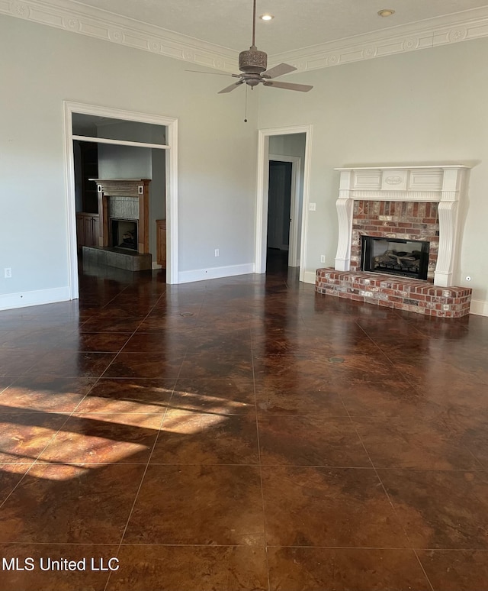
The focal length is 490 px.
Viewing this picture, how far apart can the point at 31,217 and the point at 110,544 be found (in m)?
4.59

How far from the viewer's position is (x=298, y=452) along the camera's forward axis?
2.69 m

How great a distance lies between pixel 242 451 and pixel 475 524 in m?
1.17

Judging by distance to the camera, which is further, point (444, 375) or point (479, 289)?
point (479, 289)

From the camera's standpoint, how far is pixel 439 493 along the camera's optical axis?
2344 mm

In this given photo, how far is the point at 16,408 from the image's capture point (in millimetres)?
3148

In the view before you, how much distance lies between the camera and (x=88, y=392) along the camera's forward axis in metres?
3.43

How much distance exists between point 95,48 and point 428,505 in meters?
6.00

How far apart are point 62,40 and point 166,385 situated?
439 centimetres

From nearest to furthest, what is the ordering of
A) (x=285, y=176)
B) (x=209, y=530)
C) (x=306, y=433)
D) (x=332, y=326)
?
(x=209, y=530) < (x=306, y=433) < (x=332, y=326) < (x=285, y=176)

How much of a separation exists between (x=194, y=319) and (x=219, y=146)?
340 cm

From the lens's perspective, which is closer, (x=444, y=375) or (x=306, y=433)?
(x=306, y=433)

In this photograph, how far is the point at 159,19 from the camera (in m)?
5.98

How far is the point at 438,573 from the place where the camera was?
6.07 ft

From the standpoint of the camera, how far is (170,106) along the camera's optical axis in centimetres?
683

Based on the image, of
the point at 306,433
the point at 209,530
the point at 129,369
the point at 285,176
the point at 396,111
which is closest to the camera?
the point at 209,530

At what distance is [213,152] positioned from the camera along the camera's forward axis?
7555 mm

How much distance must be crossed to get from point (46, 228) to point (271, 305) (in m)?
2.88

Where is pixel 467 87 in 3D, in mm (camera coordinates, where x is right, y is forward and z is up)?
(2625, 5742, 2446)

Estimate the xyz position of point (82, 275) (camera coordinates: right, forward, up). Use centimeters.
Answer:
(-268, 809, 34)

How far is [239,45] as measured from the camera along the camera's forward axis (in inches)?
274

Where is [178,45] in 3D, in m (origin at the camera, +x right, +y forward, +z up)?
(-0.90, 6.70, 3.43)

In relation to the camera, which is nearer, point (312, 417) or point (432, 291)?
point (312, 417)
